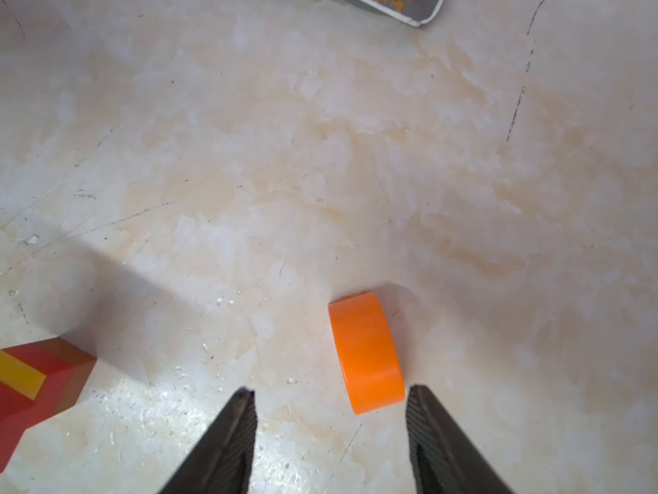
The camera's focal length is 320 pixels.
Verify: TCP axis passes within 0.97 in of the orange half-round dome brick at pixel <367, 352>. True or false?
false
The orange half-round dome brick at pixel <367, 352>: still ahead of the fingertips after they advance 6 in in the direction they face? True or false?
false
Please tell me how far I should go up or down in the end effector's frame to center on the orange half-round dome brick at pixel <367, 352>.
1.9 in down
